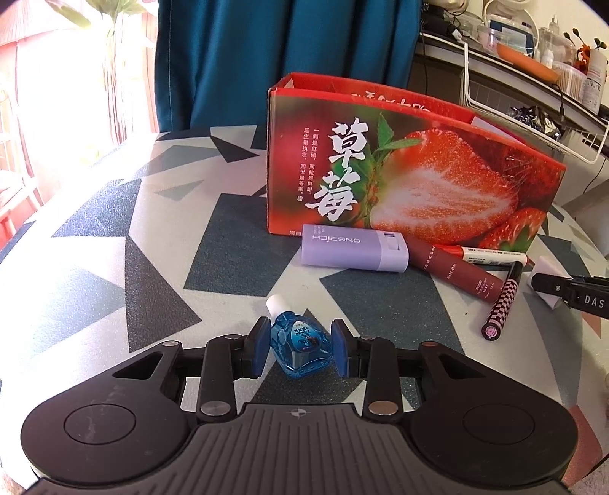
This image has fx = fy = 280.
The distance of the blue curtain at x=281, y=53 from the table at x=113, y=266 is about 427 millimetres.
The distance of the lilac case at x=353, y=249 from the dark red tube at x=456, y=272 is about 95 millimetres.
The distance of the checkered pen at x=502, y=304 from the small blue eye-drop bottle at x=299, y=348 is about 181 millimetres.
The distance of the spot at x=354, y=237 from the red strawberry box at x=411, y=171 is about 73 millimetres.
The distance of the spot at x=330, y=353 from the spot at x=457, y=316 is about 128 millimetres.
